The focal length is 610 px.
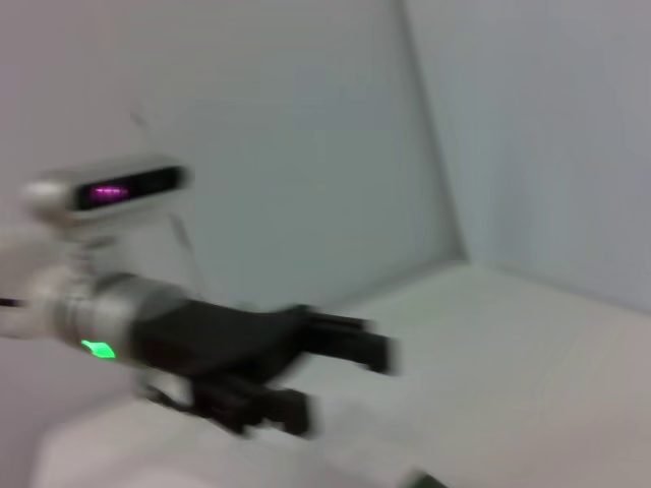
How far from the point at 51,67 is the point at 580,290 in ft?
1.949

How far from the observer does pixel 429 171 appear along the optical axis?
0.837 m

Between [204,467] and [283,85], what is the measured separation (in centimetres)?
43.7

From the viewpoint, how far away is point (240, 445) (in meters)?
0.562

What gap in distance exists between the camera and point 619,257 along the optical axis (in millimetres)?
588

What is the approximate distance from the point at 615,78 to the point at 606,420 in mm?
281

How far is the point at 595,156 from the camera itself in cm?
57.0

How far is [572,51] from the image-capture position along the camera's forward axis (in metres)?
0.550

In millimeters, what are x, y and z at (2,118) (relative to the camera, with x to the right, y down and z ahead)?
(-341, -132, 643)

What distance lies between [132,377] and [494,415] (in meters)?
0.455

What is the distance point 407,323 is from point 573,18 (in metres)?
0.346

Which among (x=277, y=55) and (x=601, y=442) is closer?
(x=601, y=442)

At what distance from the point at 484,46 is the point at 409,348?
33.2 centimetres

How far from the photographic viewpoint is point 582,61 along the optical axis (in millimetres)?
545

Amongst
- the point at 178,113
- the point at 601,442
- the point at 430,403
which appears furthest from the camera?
the point at 178,113

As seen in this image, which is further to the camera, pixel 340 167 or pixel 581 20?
pixel 340 167

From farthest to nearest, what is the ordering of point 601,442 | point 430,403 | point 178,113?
point 178,113, point 430,403, point 601,442

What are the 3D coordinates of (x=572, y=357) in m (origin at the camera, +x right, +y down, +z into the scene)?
(0.197, 0.092, 0.512)

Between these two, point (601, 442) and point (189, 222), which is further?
point (189, 222)

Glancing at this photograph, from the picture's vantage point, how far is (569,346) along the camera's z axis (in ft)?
1.735

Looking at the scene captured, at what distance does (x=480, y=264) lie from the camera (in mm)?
797

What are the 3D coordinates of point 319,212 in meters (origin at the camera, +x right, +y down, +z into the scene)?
(-0.016, -0.042, 0.795)

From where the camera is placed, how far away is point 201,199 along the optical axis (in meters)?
0.736
